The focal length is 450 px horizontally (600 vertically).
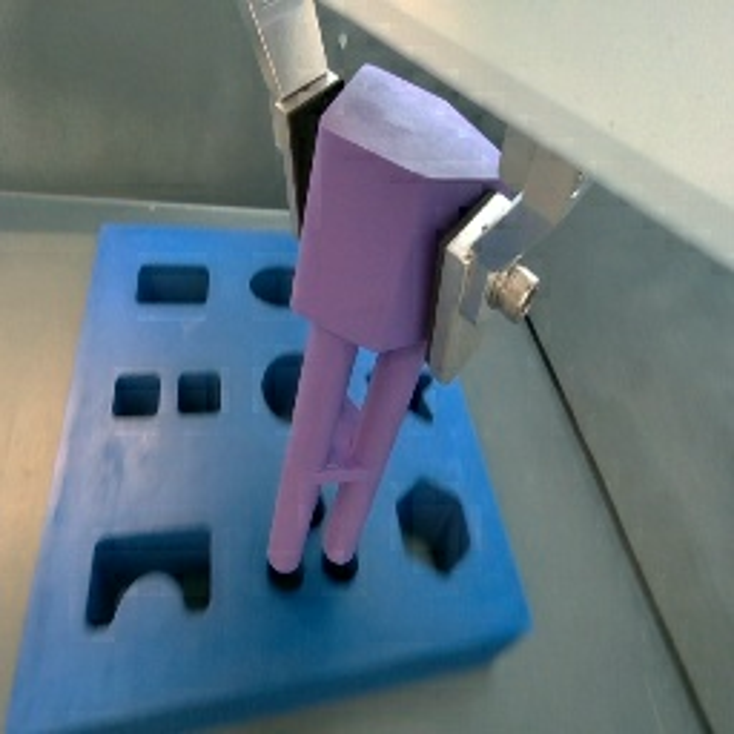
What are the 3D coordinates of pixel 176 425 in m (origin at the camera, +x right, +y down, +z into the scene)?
(-0.098, 0.024, 0.239)

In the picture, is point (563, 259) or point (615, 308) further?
point (563, 259)

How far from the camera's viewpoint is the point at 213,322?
27.9 centimetres

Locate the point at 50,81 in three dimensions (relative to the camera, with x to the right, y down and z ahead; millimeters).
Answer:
(-234, -163, 337)

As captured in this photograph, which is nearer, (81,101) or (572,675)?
(572,675)

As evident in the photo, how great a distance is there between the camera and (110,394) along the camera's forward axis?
0.785ft

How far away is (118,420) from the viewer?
0.766 feet

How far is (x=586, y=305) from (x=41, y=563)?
1.327ft

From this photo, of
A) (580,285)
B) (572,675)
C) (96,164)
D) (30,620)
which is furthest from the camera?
(580,285)

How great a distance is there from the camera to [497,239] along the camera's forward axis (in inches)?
3.92

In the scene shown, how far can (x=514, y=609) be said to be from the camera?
228 mm

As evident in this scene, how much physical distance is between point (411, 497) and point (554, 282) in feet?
0.81

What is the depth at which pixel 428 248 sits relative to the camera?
4.48 inches

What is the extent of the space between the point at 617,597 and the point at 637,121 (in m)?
0.31

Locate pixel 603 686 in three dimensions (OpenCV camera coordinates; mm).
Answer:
(149, 146, 269)

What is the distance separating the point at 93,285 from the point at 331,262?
0.22 metres

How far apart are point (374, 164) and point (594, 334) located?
0.34 metres

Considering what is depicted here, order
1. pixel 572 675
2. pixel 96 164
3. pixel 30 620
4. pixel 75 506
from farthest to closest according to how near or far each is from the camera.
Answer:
pixel 96 164 > pixel 572 675 > pixel 75 506 > pixel 30 620

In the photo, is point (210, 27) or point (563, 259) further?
point (563, 259)

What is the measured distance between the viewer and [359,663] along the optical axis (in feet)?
0.66

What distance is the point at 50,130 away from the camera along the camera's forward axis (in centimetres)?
35.1

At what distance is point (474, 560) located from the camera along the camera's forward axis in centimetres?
23.7

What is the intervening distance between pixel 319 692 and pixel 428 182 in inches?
7.38
